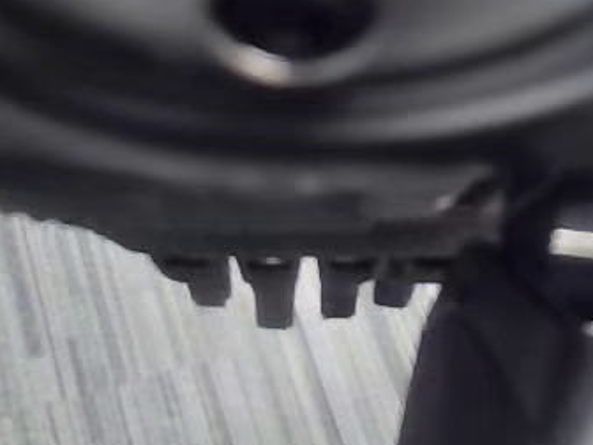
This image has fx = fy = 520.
Query: i need the depth for pixel (x=149, y=442)
Report lengths in mm.
Result: 511 millimeters
Query: What's the extra depth of pixel (x=311, y=419) beyond pixel (x=154, y=154) (mm)?
Result: 535 millimeters
Query: Of pixel (x=150, y=334) and pixel (x=115, y=159), which sits deeper in the scene?
Result: pixel (x=150, y=334)
Query: Of pixel (x=272, y=295) and pixel (x=90, y=46), is the latter farther from the camera?
Result: no
